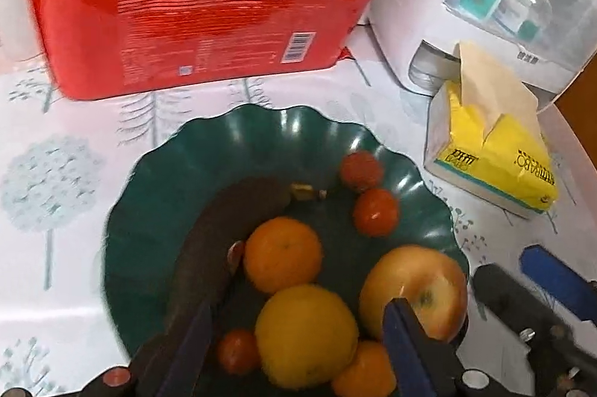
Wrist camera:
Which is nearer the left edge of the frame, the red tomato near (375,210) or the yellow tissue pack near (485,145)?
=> The red tomato.
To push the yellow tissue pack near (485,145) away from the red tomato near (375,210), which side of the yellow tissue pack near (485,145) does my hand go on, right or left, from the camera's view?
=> Left.
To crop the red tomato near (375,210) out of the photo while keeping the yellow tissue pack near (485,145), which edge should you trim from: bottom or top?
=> Bottom.
